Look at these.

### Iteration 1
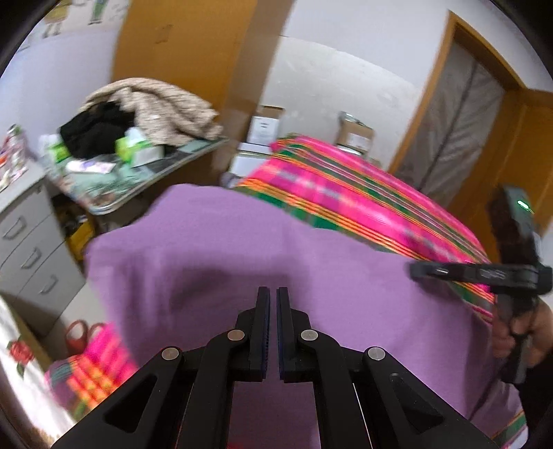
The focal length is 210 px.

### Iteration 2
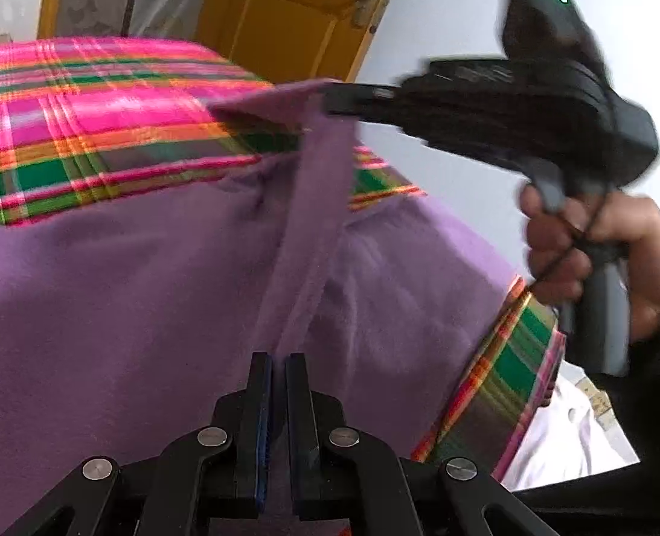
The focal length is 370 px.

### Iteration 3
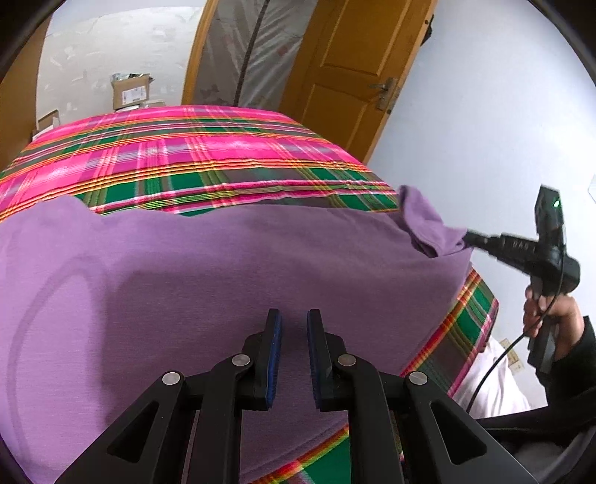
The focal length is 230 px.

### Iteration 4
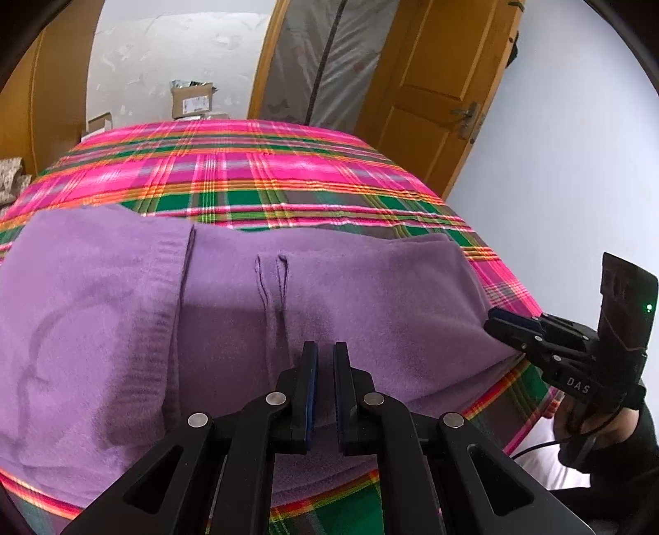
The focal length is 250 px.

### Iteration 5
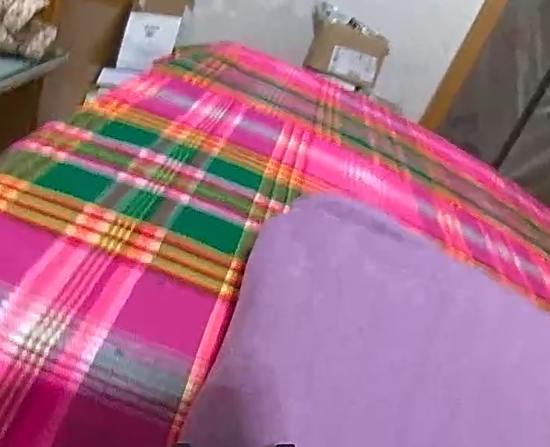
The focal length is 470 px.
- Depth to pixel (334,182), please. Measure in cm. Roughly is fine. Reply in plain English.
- The range from the camera to pixel (334,182) is 37 cm.
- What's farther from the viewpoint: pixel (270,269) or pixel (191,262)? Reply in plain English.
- Comparing pixel (270,269) with pixel (191,262), the object at greater depth is pixel (191,262).
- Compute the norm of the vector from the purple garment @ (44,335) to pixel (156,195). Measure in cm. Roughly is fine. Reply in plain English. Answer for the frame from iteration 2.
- distance from the purple garment @ (44,335) to pixel (156,195) is roughly 12 cm
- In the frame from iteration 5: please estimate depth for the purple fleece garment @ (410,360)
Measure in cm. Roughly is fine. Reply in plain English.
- In camera coordinates, the purple fleece garment @ (410,360) has a depth of 16 cm.
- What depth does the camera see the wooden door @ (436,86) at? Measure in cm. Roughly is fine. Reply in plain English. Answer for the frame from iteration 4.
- The camera sees the wooden door @ (436,86) at a depth of 89 cm.
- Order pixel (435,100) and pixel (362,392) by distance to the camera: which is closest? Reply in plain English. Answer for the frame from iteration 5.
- Weighing pixel (435,100) against pixel (362,392) for camera distance, the nearer is pixel (362,392).
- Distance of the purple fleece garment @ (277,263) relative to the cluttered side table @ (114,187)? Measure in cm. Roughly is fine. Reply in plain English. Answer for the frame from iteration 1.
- The actual distance between the cluttered side table @ (114,187) and the purple fleece garment @ (277,263) is close to 47 cm.
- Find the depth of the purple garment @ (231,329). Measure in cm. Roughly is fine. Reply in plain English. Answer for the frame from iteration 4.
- The distance from the camera to the purple garment @ (231,329) is 13 cm.
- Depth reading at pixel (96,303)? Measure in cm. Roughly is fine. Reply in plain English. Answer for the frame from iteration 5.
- Seen from the camera, pixel (96,303) lies at a depth of 18 cm.
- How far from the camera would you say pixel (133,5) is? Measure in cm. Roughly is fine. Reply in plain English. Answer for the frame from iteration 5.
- In camera coordinates, pixel (133,5) has a depth of 131 cm.
